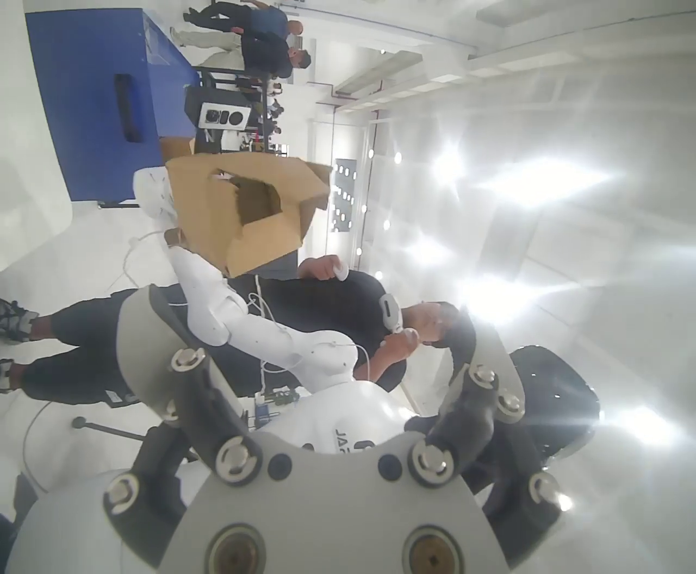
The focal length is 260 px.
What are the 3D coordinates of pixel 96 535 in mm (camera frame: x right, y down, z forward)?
(-318, 327, 297)

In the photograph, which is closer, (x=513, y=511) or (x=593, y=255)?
(x=513, y=511)

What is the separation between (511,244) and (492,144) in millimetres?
1915

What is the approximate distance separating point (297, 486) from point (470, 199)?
5.963m

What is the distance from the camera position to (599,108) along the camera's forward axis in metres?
3.340

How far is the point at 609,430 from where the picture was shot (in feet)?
9.488

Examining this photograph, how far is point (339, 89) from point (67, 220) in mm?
8217

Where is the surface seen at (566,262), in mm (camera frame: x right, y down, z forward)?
(3626, -386, 3967)

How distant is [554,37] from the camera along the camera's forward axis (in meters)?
3.405

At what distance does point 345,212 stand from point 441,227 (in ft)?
9.609

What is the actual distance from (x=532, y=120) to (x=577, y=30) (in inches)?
53.22

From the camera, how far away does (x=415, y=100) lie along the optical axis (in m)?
5.748

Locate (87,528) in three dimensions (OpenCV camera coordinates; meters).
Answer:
(-0.337, 0.325, 0.304)

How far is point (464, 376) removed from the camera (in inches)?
3.28

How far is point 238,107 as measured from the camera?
0.959 ft

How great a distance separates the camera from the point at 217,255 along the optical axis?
0.644 feet

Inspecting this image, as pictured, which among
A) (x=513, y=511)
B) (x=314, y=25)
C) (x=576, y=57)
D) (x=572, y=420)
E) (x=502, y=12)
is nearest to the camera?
(x=513, y=511)

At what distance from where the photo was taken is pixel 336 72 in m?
6.394

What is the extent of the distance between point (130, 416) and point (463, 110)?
685.9 centimetres

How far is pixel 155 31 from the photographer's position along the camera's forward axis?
0.549 meters

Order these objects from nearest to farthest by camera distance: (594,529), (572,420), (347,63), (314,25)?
1. (572,420)
2. (594,529)
3. (314,25)
4. (347,63)

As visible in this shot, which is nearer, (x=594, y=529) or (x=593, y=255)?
(x=594, y=529)

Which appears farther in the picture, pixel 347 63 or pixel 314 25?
pixel 347 63
